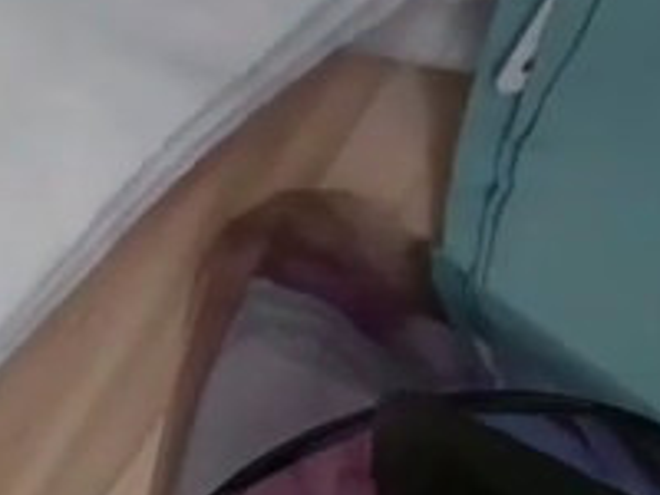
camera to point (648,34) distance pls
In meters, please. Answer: 0.244
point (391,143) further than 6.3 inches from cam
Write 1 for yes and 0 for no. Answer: 1
